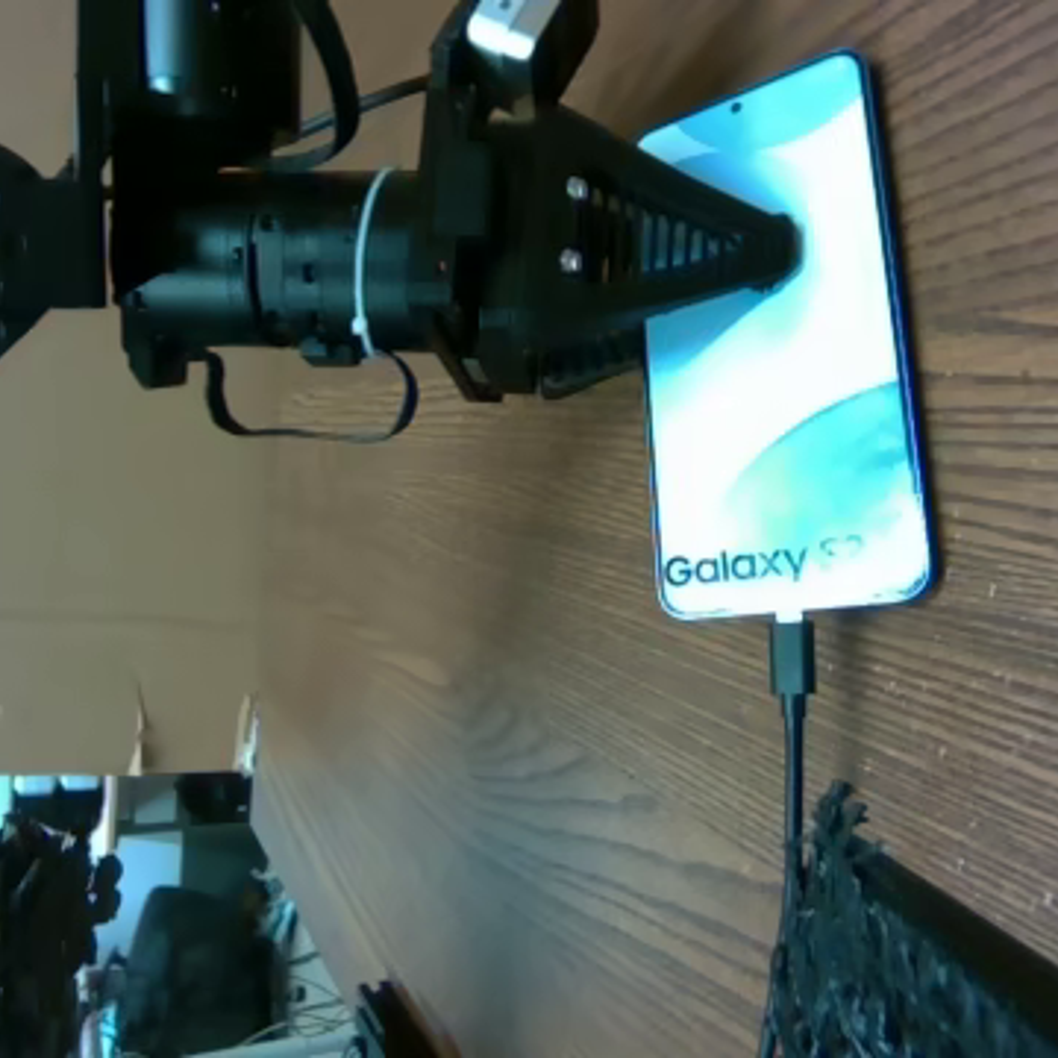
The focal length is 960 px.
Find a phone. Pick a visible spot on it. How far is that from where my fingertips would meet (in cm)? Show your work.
Where the fingertips would meet: at (445, 875), depth: about 9.5 cm
Phone: at (792, 524), depth: about 27.0 cm
Forward = object depth - fingertip depth = 27.0 - 9.5 = 17.5 cm
Right of the fingertips: about 9.8 cm
Down from the fingertips: about -3.5 cm
Total distance = sqrt(forward^2 + right^2 + down^2) = sqrt(17.5^2 + 9.8^2 + (-3.5)^2) = 20.4 cm
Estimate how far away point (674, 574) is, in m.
0.297
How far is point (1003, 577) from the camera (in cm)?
22.7
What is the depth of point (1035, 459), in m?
0.222
